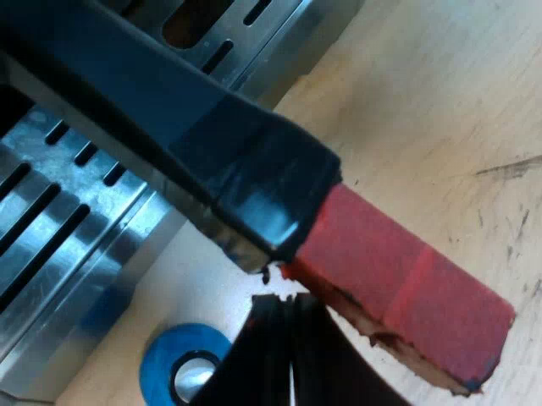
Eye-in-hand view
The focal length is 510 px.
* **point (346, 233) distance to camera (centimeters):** 10
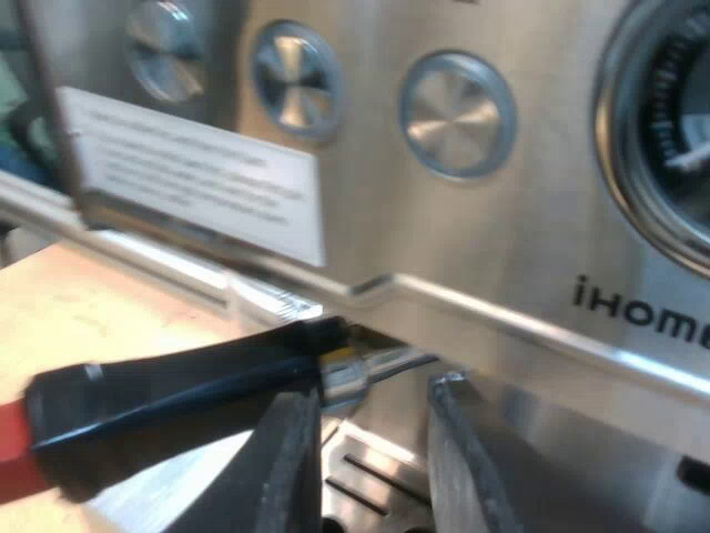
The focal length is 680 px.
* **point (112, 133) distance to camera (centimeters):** 16
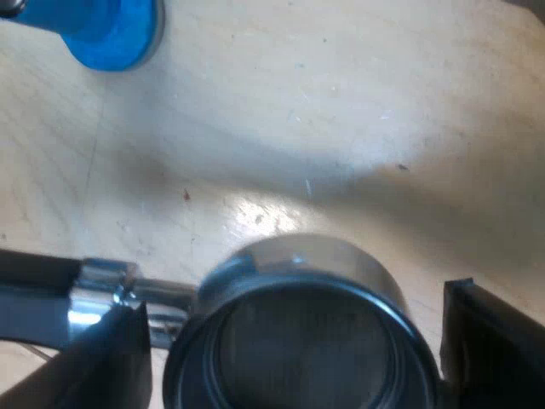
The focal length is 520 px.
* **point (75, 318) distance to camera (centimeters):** 13
